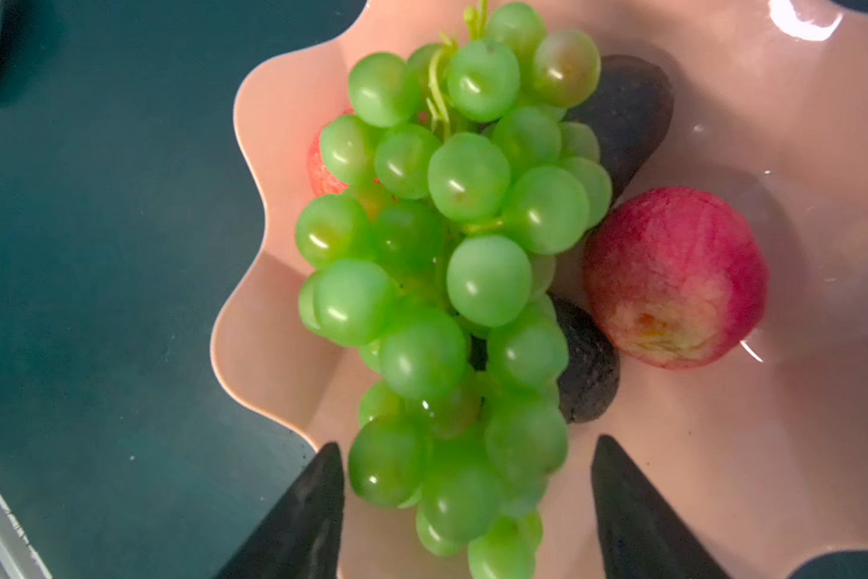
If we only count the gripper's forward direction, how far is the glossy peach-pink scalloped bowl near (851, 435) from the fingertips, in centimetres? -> 2.6 cm.
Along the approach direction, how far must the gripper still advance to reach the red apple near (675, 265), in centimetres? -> 4.9 cm.
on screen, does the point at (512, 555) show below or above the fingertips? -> Below.
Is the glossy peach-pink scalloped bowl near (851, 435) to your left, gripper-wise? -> No.
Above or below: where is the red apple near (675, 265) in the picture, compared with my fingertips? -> Above.
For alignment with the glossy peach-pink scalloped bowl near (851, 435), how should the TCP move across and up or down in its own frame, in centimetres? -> Right: 12.8 cm, then down: 2.3 cm.
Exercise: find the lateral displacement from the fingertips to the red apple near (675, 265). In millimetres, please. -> Right: 71 mm.
